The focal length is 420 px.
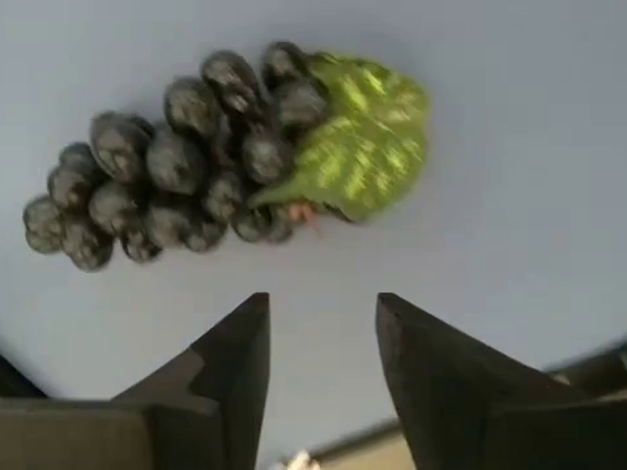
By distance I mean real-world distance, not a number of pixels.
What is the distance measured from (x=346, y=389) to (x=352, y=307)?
54mm

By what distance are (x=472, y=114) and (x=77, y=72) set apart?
0.155 m

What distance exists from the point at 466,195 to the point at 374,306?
2.59 inches

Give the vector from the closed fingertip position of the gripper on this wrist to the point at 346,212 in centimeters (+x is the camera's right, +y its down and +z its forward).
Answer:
(1.0, -2.8, 3.6)

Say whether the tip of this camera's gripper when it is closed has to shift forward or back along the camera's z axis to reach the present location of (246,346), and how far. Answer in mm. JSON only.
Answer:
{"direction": "back", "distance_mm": 37}

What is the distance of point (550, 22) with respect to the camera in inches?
6.06

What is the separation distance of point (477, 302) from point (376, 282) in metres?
0.048

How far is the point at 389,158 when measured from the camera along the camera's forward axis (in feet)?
0.463

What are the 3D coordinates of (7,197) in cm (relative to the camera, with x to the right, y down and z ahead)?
(-14.1, -1.7, 18.3)

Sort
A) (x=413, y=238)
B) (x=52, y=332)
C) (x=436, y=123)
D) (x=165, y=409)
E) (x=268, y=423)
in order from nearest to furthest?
(x=165, y=409) → (x=436, y=123) → (x=413, y=238) → (x=52, y=332) → (x=268, y=423)

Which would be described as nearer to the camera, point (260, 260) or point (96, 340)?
point (260, 260)

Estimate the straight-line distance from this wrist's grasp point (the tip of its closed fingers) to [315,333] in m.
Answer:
0.107

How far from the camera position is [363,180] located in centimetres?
14.0

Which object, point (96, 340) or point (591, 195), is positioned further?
point (96, 340)

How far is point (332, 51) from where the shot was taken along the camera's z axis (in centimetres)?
15.8

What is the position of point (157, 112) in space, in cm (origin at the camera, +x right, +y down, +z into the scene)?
(-6.3, -5.0, 16.7)

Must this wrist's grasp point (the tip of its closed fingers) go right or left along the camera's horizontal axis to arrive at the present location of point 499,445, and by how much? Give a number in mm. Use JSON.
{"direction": "right", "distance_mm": 22}

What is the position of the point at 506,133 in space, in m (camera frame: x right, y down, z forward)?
(0.075, -0.039, 0.170)

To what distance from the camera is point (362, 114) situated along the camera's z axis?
14.0 cm

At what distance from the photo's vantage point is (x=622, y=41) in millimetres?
157

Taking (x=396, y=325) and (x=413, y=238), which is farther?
(x=413, y=238)

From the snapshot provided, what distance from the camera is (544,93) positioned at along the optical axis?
16.4 cm

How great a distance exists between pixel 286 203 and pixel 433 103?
2.75 inches

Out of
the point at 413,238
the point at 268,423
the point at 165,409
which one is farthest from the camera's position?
the point at 268,423

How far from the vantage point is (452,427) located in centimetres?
6.7

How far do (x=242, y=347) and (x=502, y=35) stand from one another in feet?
0.481

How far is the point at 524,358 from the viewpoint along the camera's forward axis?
0.217 m
